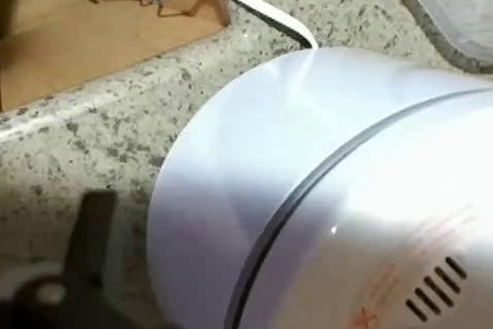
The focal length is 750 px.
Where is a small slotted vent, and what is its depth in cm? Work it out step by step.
Position in the image: (435, 295)
Opposite edges: (407, 323), (463, 267)
Apparent span = sqrt((463 - 407)^2 + (323 - 267)^2) = 79 px
Actual span: about 3.2 cm
Distance = focal length * actual span / apparent span = 750 * 3.2 / 79 = 30.4 cm
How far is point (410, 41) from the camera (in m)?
0.56
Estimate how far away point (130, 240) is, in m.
0.54
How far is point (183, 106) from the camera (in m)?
0.53
